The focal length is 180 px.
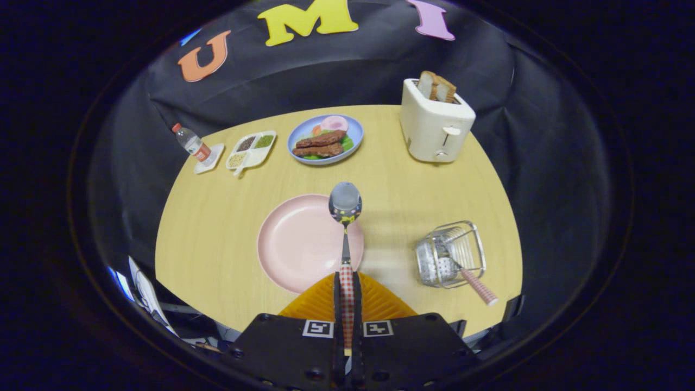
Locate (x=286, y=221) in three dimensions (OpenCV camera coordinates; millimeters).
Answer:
(-131, 52, 330)

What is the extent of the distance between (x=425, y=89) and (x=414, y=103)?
0.074 meters

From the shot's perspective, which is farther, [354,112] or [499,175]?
[499,175]

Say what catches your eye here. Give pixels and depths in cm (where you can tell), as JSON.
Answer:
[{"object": "wire cutlery holder", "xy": [450, 254]}, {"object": "small bottle", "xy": [191, 143]}, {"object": "divided snack tray", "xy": [251, 149], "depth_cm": 44.2}, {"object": "round wooden table", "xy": [217, 217], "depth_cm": 35.8}, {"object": "white toaster", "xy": [434, 122], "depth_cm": 27.6}, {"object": "spoon", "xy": [345, 217], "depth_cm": 17.4}]

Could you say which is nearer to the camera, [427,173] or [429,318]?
[429,318]

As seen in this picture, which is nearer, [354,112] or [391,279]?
[391,279]

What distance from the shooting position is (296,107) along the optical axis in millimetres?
605

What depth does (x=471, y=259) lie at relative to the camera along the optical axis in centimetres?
26.0

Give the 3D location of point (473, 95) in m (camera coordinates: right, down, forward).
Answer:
(0.545, -0.535, 0.492)

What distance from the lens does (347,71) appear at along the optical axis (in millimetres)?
471

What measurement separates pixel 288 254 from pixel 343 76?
2.213ft

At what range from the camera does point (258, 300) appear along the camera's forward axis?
25.4 centimetres

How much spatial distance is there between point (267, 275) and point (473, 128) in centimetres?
105.8

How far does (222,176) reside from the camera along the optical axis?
429 millimetres

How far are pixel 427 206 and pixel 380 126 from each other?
1.006ft

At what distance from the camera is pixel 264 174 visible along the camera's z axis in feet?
1.356

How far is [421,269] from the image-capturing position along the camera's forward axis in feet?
0.819

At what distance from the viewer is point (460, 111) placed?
253mm
